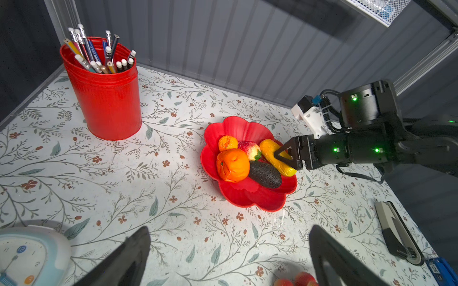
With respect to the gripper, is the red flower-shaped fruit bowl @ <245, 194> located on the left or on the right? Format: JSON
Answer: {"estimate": "right"}
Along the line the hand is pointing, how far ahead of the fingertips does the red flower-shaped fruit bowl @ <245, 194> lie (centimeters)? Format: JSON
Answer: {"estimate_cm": 22.6}
